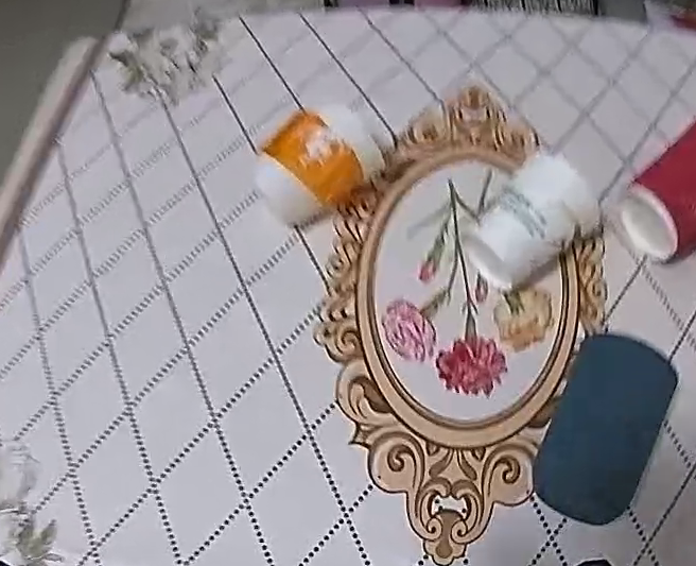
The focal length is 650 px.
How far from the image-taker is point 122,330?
1.573 feet

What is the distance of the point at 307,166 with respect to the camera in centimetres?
46.3

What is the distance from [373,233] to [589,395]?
21.2 cm

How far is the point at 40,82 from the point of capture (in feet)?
5.906

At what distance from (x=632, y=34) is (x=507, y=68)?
0.164m

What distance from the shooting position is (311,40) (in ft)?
2.079

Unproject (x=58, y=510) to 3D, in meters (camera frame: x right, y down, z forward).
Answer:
(-0.205, 0.158, 0.409)

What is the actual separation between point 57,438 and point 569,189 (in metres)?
0.409

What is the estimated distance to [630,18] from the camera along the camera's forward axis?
1087mm

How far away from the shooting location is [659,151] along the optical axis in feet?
1.733

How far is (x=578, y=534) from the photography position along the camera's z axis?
0.374 metres

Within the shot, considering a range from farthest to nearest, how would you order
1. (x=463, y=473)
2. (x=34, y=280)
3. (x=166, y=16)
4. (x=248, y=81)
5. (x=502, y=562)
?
1. (x=166, y=16)
2. (x=248, y=81)
3. (x=34, y=280)
4. (x=463, y=473)
5. (x=502, y=562)

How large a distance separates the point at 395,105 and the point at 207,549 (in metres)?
0.402

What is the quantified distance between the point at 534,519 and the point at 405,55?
437mm

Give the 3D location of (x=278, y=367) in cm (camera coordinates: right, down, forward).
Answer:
(-4.9, 5.9, 45.2)

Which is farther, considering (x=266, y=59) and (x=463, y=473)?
(x=266, y=59)

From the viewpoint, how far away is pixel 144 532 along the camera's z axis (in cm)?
39.7

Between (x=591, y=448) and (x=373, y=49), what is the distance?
1.430 ft

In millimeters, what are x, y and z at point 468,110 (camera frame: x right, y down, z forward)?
(108, -155, 564)

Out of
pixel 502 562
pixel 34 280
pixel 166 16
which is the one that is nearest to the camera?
pixel 502 562

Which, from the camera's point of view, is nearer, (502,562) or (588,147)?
(502,562)

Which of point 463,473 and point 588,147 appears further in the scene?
point 588,147

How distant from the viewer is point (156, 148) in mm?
576
